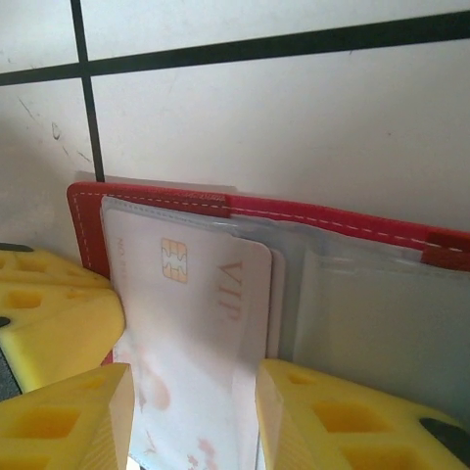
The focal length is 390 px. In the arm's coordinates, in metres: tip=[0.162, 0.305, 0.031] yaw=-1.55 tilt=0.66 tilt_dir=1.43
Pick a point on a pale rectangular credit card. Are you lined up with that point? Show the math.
Pale rectangular credit card: pixel (186, 295)
Spot straight below the gripper: (219, 358)
Error right in the picture ≈ -0.011 m
Error up in the picture ≈ 0.015 m
Picture right, in the arm's axes = (cos(yaw), sin(yaw)) = (cos(-1.55), sin(-1.55)) = (0.021, -1.000)
Picture up, in the arm's axes = (-sin(yaw), cos(yaw)) = (1.000, 0.021)
Move = error right × picture right + error up × picture up = -0.011 × (0.021, -1.000) + 0.015 × (1.000, 0.021) = (0.015, 0.011) m
Goal = tip + move = (0.162, 0.305) + (0.015, 0.011) = (0.177, 0.316) m
Length of the move = √(0.015² + 0.011²) = 0.019 m
Lined up (within 0.02 m)? 0.019 < 0.02, so yes
